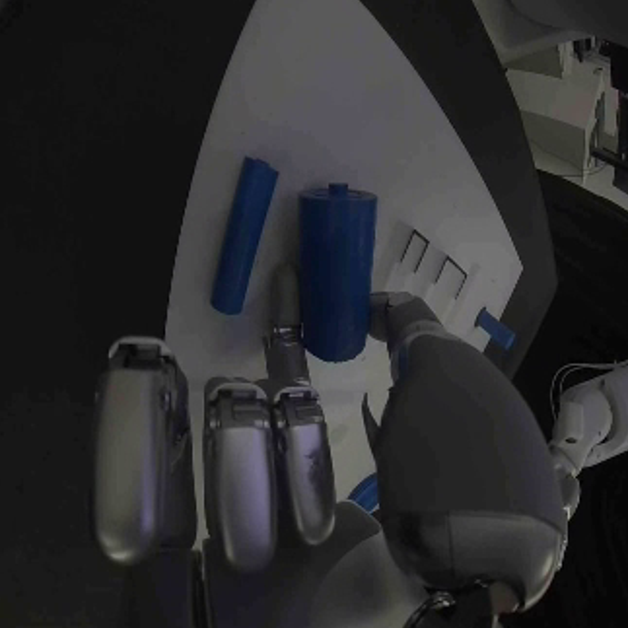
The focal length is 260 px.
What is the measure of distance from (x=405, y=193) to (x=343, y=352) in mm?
91

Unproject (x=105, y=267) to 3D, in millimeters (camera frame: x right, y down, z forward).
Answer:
(-87, -18, 91)

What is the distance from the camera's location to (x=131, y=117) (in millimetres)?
78

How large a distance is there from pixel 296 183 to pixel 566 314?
1510mm

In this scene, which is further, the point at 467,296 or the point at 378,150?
the point at 467,296

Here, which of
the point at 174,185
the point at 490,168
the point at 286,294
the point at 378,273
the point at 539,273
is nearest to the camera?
the point at 174,185

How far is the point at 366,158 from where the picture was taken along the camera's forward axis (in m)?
0.130

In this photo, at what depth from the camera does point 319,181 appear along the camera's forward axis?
0.403 ft

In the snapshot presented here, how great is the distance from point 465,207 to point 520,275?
21.5 centimetres

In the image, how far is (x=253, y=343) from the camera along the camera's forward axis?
5.42 inches

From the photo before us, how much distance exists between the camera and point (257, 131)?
10.0cm

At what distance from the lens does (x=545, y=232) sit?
12.71 inches

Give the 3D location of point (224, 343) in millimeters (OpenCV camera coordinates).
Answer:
(-45, 11, 128)

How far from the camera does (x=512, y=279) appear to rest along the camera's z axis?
0.970 feet

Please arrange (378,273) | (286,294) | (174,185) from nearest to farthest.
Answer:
(174,185) → (286,294) → (378,273)

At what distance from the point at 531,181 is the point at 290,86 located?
12.27 inches

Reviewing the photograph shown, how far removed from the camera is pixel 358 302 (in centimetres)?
11.5

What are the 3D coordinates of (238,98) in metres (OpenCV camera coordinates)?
(-0.031, -0.070, 0.092)

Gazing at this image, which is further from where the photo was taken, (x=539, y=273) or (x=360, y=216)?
(x=539, y=273)

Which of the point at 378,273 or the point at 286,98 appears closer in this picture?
the point at 286,98

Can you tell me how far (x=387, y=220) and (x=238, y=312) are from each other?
9.8cm

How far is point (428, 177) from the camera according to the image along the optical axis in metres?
0.156
